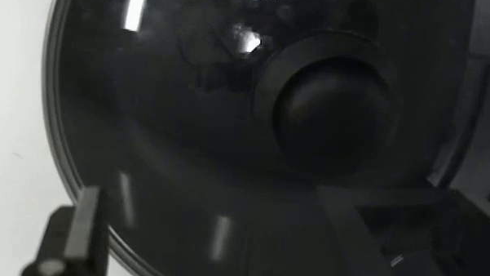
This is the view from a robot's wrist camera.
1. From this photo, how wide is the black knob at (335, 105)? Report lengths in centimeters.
4.3cm.
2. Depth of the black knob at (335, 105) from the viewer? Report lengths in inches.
8.2in.
